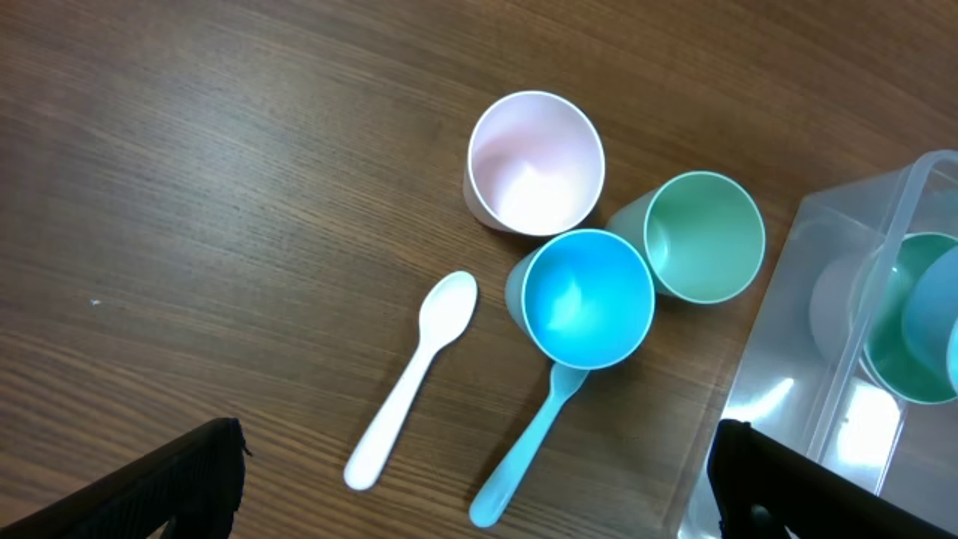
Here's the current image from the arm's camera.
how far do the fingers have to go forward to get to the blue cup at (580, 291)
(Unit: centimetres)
about 22.6 centimetres
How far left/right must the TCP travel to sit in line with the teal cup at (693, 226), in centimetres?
right by 14.8 centimetres
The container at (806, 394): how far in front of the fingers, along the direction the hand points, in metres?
about 0.162 metres
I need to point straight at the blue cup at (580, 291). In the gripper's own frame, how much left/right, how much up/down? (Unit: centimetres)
right by 6.9 centimetres; down by 8.9 centimetres
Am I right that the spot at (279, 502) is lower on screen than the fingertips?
yes
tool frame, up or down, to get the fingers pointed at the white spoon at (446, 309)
down
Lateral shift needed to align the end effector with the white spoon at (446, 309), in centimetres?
left by 2.2 centimetres
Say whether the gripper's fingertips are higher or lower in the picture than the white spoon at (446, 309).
lower
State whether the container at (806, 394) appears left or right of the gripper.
right
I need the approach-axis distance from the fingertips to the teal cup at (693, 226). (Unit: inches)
about 9.6 inches
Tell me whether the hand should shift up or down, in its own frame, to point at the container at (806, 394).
down
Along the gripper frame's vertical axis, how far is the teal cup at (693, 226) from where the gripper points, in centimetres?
down by 4.8 centimetres
